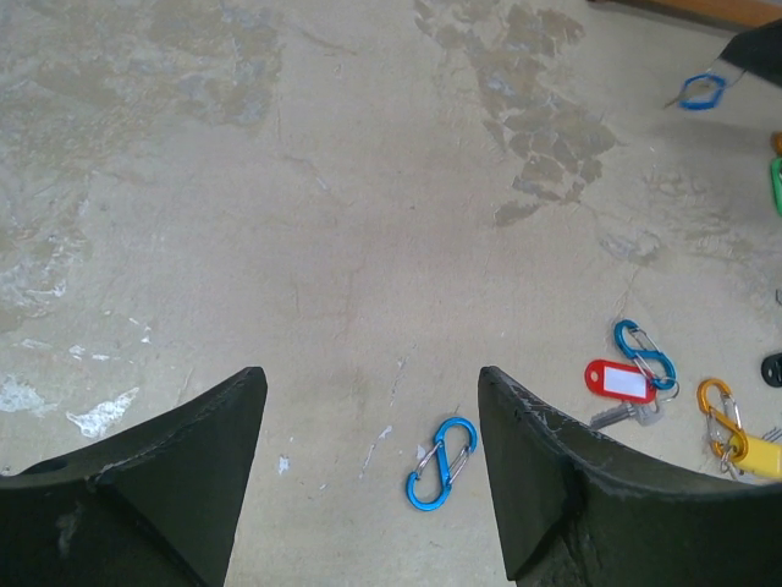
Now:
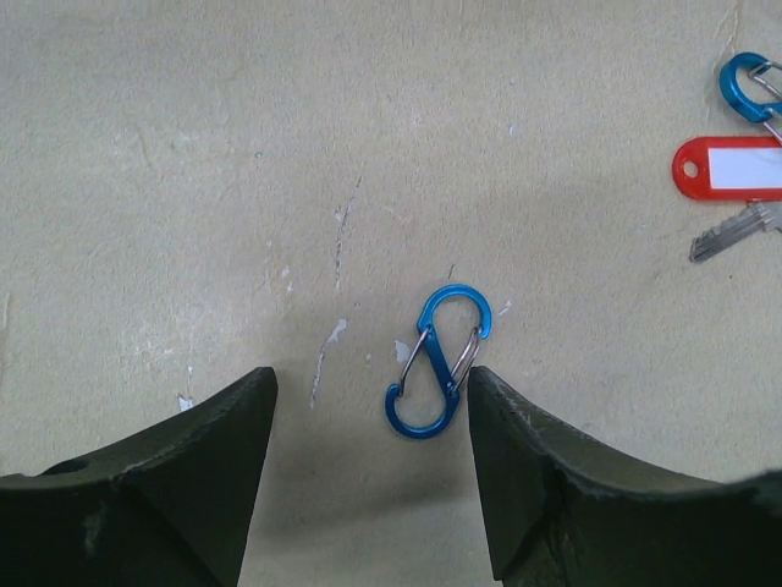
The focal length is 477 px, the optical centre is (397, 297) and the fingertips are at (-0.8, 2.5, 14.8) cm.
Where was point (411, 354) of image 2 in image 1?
[427, 455]
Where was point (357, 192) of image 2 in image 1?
[412, 351]
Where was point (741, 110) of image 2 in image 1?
[623, 350]
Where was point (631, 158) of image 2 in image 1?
[563, 363]
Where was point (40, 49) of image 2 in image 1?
[253, 231]
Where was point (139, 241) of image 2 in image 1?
[280, 353]
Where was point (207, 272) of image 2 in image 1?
[316, 380]
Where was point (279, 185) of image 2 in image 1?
[369, 337]
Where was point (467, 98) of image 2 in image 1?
[482, 311]
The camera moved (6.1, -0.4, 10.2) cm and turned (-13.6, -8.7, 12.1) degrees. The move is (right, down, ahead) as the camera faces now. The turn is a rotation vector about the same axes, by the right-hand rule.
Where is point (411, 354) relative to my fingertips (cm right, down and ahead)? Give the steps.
Match in image 1: (427, 455)
Lens distortion: small
Without the rotation = (427, 455) rotated by (13.6, 8.7, -12.1) degrees = (518, 322)
Parallax in x = 518 - 411 = 107 px
Pixels from centre = 518 - 397 = 121 px
Depth = (focal length * move right - pixels from centre * move ahead) / parallax = (477 * 6.1 - 121 * 10.2) / 107 = (2909.7 - 1234.2) / 107 = 1675.5 / 107 = 15.7 cm
Right of the camera = (x - centre x) * depth / focal length = (411 - 397) * 15.7 / 477 = 0.5 cm
Down from the camera = (y - centre y) * depth / focal length = (354 - 297) * 15.7 / 477 = 1.9 cm
From the fingertips = (right, down, depth) - fingertips = (0.5, 1.9, 15.7) - (-0.8, 2.5, 14.8) = (1.3, -0.6, 0.9) cm
Is that point where the fingertips would close? maybe
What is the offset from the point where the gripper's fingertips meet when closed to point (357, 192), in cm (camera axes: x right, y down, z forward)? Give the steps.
Match in image 1: (412, 351)
Lens distortion: small
Without the rotation = (412, 351) rotated by (13.6, 8.7, -12.1) degrees = (485, 226)
Parallax in x = 485 - 357 = 128 px
Pixels from centre = 485 - 397 = 88 px
Depth = (focal length * move right - pixels from centre * move ahead) / parallax = (477 * 6.1 - 88 * 10.2) / 128 = (2909.7 - 897.6) / 128 = 2012.1 / 128 = 15.7 cm
Right of the camera = (x - centre x) * depth / focal length = (357 - 397) * 15.7 / 477 = -1.3 cm
Down from the camera = (y - centre y) * depth / focal length = (192 - 297) * 15.7 / 477 = -3.5 cm
From the fingertips = (right, down, depth) - fingertips = (-1.3, -3.5, 15.7) - (-0.8, 2.5, 14.8) = (-0.5, -6.0, 0.9) cm
Is that point where the fingertips would close? no
